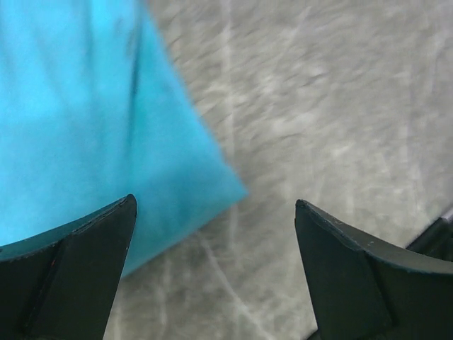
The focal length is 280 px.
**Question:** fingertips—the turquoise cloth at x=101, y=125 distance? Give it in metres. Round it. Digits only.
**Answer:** 0.08

